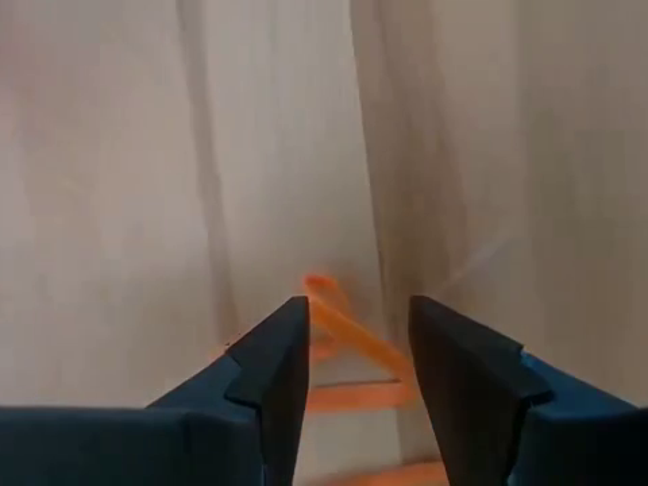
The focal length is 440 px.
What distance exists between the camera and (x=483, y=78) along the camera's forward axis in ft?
0.414

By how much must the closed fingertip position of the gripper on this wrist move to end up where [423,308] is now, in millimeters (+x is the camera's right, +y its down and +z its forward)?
(13, -5, -12)

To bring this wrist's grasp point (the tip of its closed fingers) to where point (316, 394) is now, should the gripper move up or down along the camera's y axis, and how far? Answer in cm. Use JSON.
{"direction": "down", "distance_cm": 2.5}

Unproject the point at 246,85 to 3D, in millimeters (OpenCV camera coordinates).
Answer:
(-22, -44, 122)

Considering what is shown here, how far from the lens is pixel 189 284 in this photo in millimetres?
125

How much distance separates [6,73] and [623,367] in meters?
0.200

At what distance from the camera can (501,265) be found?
0.427 ft

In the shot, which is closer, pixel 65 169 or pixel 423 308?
pixel 423 308

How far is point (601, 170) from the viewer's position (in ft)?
0.427

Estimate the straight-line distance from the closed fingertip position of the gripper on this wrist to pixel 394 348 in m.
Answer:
0.026

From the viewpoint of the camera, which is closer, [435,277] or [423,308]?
[423,308]

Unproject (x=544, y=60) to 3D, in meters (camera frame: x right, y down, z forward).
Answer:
(0.064, -0.053, 0.127)

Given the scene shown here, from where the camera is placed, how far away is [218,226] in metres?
0.124

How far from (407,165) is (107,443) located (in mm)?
108

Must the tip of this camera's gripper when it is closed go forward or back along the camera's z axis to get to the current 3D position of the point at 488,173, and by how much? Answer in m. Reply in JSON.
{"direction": "forward", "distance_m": 0.019}

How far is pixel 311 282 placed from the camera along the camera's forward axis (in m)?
0.127

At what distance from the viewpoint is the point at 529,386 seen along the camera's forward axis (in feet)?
0.206

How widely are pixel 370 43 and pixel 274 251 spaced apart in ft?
0.213

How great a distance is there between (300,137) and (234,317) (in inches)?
2.18

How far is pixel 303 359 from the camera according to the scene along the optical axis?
0.091m

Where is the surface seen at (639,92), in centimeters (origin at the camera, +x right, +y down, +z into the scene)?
(9.3, -4.5, 12.9)

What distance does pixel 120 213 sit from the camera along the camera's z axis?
0.402 ft

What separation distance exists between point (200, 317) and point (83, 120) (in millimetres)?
64

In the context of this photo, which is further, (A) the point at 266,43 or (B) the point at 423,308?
(A) the point at 266,43

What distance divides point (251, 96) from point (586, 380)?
13.2cm
